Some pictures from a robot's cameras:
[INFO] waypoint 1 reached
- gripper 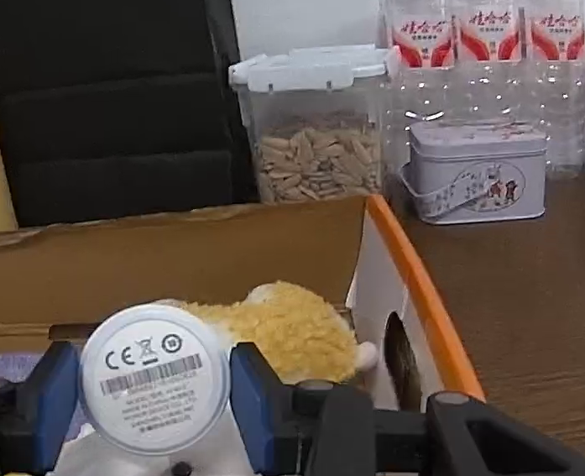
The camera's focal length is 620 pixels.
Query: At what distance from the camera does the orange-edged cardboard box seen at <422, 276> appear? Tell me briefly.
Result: Its depth is about 24 cm.
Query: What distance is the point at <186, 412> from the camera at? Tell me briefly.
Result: 13 cm, roughly.
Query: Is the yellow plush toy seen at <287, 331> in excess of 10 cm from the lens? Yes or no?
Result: Yes.
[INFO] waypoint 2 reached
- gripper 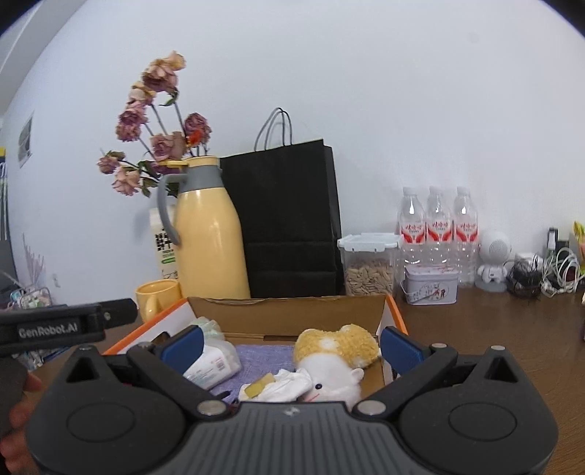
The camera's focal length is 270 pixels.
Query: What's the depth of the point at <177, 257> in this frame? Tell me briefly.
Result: The camera is 48 cm from the point at <177, 257>.
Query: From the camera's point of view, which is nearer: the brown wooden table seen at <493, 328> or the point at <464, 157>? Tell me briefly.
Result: The brown wooden table seen at <493, 328>, it seems.
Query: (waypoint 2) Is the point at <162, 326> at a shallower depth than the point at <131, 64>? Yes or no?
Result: Yes.
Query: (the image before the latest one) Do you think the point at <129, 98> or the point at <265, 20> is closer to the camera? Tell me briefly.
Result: The point at <129, 98> is nearer the lens.
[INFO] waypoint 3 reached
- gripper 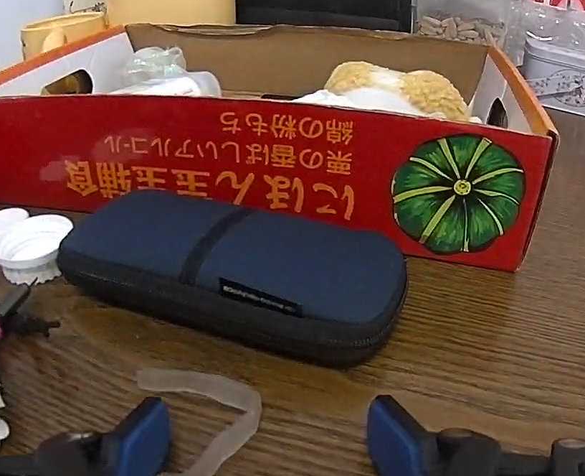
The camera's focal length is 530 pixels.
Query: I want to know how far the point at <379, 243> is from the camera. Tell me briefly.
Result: I'd say 21 cm.
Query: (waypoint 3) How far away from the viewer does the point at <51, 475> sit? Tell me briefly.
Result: The depth is 7 cm.
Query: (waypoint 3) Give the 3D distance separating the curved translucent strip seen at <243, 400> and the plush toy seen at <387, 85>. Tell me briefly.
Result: Roughly 22 cm.
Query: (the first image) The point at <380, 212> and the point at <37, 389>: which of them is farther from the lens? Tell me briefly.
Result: I think the point at <380, 212>.
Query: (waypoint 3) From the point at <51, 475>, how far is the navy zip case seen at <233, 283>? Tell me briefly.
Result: About 11 cm apart.
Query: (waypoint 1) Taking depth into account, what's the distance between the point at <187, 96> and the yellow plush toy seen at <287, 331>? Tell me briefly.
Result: They're about 27 cm apart.
